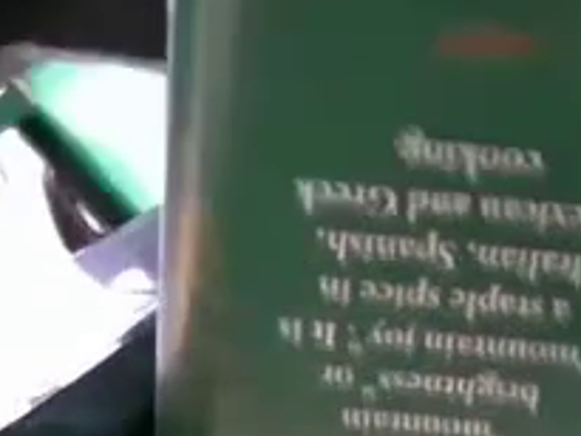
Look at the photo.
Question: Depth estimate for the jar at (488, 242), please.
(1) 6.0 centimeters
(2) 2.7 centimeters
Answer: (1)

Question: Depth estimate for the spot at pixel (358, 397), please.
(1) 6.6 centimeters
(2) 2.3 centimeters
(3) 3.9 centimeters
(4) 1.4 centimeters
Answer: (1)

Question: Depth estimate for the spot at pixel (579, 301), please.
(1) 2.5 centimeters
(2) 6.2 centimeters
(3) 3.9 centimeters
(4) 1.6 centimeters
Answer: (2)

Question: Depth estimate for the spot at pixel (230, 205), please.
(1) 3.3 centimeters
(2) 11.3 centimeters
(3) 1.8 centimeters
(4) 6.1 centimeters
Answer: (4)

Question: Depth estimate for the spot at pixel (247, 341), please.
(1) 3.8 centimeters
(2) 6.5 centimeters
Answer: (2)

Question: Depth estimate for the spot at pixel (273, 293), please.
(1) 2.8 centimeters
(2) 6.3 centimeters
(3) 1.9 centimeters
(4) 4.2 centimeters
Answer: (2)

